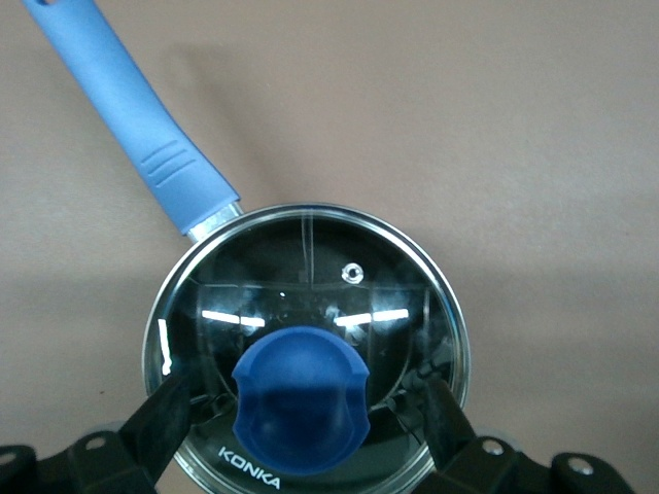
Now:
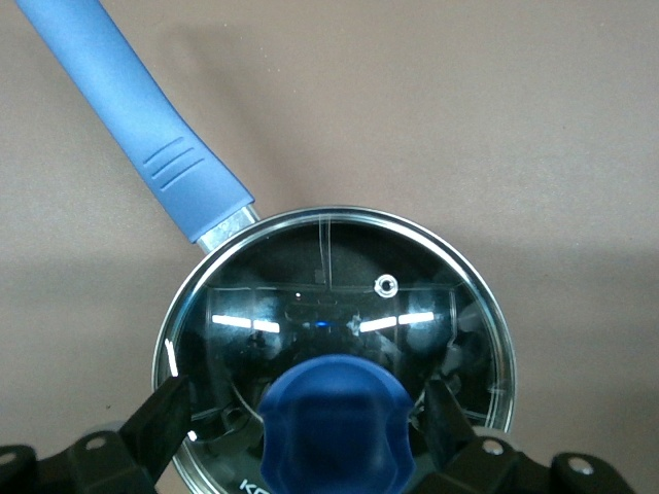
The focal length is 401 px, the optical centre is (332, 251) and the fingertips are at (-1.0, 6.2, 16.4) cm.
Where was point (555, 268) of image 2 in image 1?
[520, 268]
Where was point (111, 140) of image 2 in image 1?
[114, 144]
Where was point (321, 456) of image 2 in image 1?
[288, 417]
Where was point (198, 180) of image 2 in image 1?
[189, 179]
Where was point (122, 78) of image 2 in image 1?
[125, 89]
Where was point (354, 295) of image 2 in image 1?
[332, 292]
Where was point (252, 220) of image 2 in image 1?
[237, 214]
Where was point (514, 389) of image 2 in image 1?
[467, 381]
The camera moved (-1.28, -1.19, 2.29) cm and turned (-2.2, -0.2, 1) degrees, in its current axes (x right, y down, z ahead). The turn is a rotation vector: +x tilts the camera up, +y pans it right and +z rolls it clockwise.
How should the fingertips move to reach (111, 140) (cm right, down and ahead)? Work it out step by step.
Same point in image 1: (114, 144)
Lens distortion: small
Without the rotation = (114, 144) rotated by (2.2, 0.2, -1) degrees = (111, 131)
Parallax in y = 131 - 140 = -9 px, too small to triangulate
Depth ~ 26.6 cm
Right of the camera ~ -14.8 cm
Down from the camera ~ -7.5 cm
From the fingertips = (right, down, depth) - fingertips = (-14.8, -7.5, 26.6) - (-1.0, 6.2, 16.4) = (-13.8, -13.7, 10.2) cm
If I closed now, would that point be between the fingertips? no
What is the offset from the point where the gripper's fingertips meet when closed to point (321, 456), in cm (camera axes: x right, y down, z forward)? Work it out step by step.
Same point in image 1: (288, 417)
Lens distortion: small
Without the rotation = (288, 417) rotated by (2.2, 0.2, -1) degrees = (293, 400)
Parallax in y = 400 - 456 = -56 px
Pixels from centre = 400 - 251 = 149 px
Depth = (focal length * move down - pixels from centre * move ahead) / parallax = (401 * (-1.19) - 149 * 2.29) / (-56) = (-477.19 - 341.21) / (-56) = -818.4 / (-56) = 14.6 cm
Right of the camera = (x - centre x) * depth / focal length = (321 - 332) * 14.6 / 401 = -0.4 cm
Down from the camera = (y - centre y) * depth / focal length = (456 - 251) * 14.6 / 401 = 7.5 cm
From the fingertips = (right, down, depth) - fingertips = (-0.4, 7.5, 14.6) - (-1.0, 6.2, 16.4) = (0.6, 1.3, -1.8) cm
If I closed now, would that point be between the fingertips? maybe
